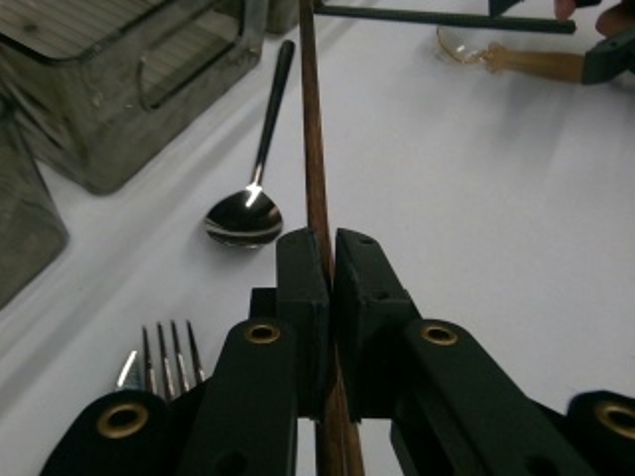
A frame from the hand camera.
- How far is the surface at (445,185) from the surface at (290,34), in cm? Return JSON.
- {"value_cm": 15.8}
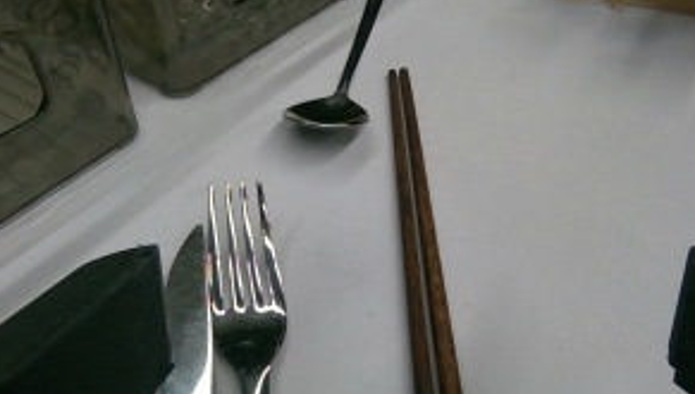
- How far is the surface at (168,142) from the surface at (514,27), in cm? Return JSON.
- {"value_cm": 21.7}
